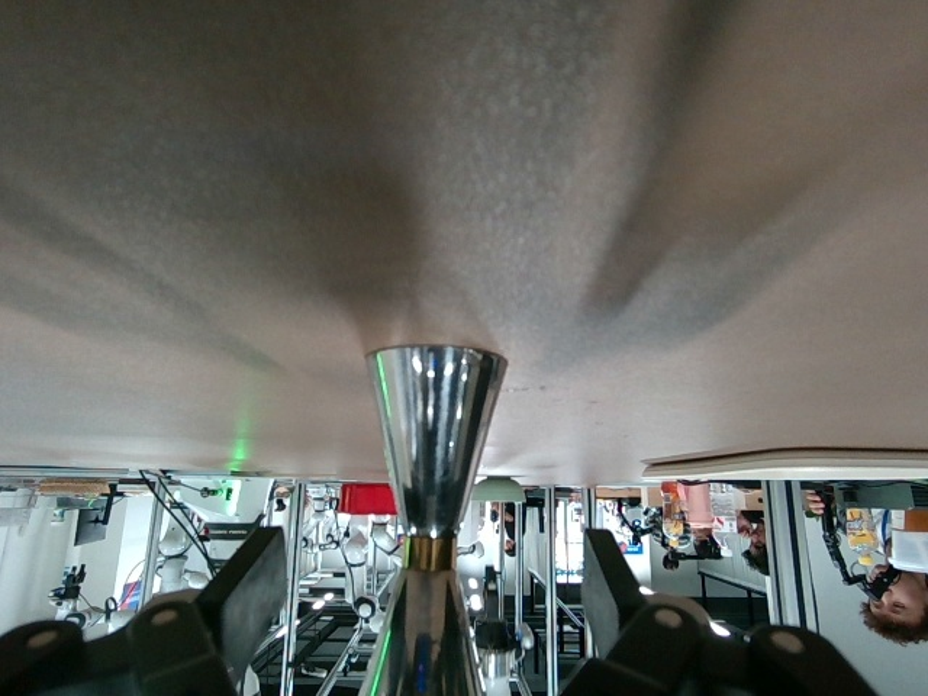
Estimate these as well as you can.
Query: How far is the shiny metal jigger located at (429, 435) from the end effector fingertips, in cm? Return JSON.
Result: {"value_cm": 4.4}
